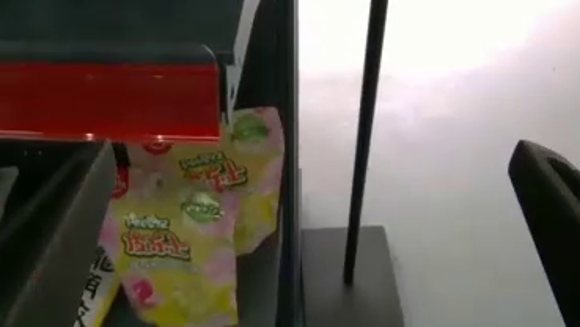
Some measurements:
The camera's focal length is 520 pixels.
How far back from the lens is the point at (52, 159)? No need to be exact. 75 cm
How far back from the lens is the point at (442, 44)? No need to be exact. 191 cm
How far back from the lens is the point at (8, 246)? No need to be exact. 9 cm
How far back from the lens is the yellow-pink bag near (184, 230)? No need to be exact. 51 cm
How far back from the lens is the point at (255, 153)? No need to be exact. 59 cm
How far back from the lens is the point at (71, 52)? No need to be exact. 26 cm
